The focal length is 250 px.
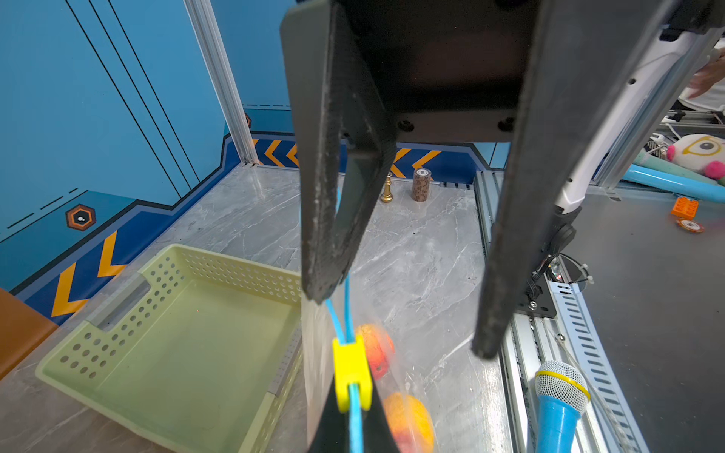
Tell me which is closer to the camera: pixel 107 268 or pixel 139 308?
pixel 139 308

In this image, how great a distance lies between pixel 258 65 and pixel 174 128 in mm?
268

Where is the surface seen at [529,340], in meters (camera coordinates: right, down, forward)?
(0.262, 0.166, 0.380)

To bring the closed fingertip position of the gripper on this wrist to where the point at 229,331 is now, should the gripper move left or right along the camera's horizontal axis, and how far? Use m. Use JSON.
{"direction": "left", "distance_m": 0.204}

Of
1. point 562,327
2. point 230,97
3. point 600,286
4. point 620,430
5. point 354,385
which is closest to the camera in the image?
point 354,385

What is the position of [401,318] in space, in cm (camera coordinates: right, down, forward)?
(7.6, 14.8, 41.5)

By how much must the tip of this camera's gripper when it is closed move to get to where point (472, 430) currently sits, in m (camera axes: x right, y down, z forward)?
(0.143, 0.186, 0.213)

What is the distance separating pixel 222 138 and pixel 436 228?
0.682 m

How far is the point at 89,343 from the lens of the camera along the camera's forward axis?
344mm

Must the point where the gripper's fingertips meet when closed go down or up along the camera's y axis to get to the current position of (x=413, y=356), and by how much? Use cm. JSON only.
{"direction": "down", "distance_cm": 13.4}

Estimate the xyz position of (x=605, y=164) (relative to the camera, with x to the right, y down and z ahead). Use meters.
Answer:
(0.603, -0.129, 0.609)

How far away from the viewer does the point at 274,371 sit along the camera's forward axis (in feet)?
1.193

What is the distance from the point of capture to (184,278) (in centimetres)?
47.2

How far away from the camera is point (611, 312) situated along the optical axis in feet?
1.323

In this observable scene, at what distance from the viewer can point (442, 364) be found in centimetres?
36.2

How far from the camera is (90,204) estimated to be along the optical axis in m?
0.487

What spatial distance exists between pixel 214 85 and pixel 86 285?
55.2 cm

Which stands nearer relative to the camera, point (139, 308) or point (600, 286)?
point (139, 308)

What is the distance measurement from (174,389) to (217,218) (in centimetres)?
36.6

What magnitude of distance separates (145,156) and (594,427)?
2.906 ft

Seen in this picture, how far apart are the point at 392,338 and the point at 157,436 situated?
0.291m

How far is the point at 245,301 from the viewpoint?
44.9 cm

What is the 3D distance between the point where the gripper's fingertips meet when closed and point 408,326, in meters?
0.337

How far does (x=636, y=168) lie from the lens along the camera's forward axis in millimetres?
608

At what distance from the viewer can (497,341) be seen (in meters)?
0.066

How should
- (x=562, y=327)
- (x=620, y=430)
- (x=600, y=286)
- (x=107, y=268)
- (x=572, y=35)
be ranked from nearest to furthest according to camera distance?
1. (x=572, y=35)
2. (x=620, y=430)
3. (x=562, y=327)
4. (x=600, y=286)
5. (x=107, y=268)

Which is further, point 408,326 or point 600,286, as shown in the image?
point 600,286
